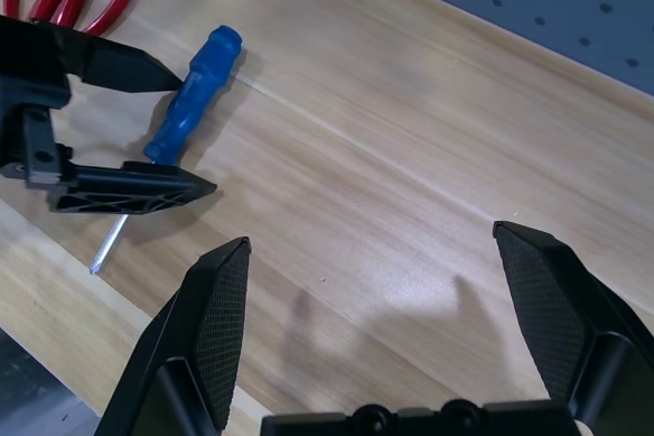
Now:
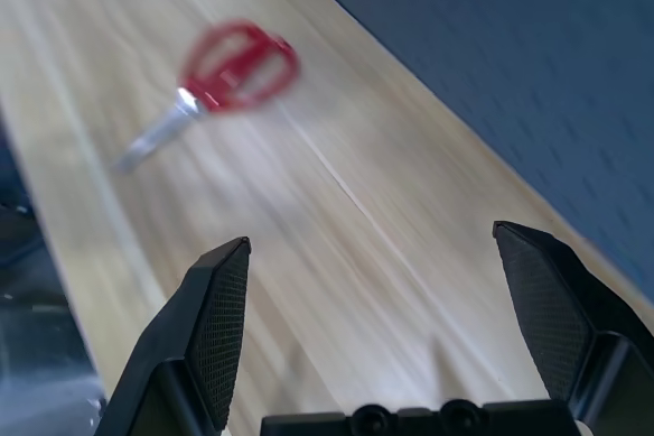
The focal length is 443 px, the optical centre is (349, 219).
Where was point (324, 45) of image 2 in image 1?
out of view
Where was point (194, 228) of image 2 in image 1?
hidden
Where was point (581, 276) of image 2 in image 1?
on the gripper
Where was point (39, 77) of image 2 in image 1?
out of view
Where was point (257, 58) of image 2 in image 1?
out of view
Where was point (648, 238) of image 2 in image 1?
out of view
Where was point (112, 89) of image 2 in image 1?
out of view
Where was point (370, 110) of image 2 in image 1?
out of view
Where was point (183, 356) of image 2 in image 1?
on the gripper
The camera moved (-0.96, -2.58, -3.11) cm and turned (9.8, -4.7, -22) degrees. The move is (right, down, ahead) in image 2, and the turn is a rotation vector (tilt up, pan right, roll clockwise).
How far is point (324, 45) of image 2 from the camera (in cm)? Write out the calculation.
In image 1: out of view, so can't triangulate
Depth by eye ≈ 34.9 cm
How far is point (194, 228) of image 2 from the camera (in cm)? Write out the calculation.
In image 1: hidden, so can't triangulate
Depth by eye ≈ 29.6 cm
